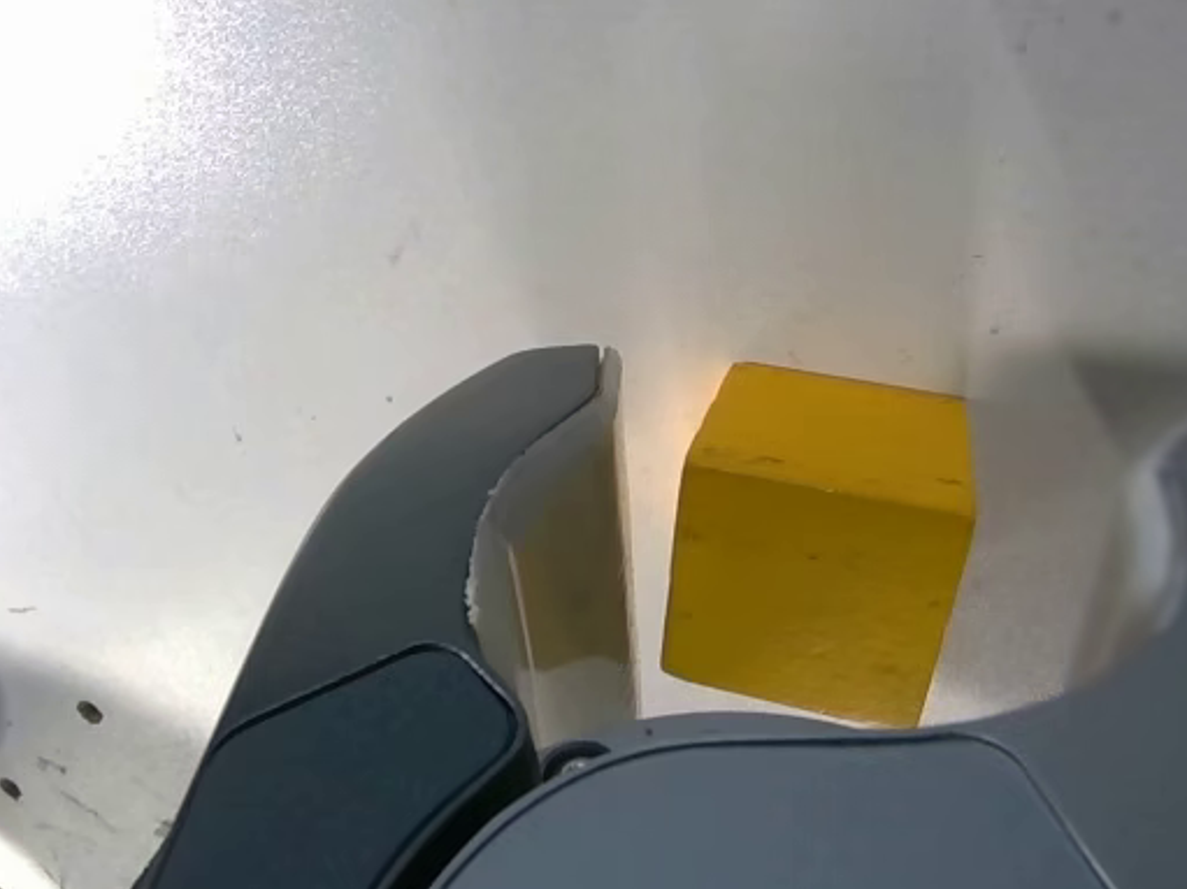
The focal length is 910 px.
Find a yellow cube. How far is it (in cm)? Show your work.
Pixel: (828, 488)
Opposite edges: (680, 520), (962, 567)
Size in pixels = sqrt((962 - 680)^2 + (567 - 520)^2) = 286 px
Real size ≈ 3.8 cm
Distance from the camera = focal length * real size / size in pixels = 910 * 3.8 / 286 = 12.1 cm
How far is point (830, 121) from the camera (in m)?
0.142
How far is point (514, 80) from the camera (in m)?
0.154
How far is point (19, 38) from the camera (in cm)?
18.0
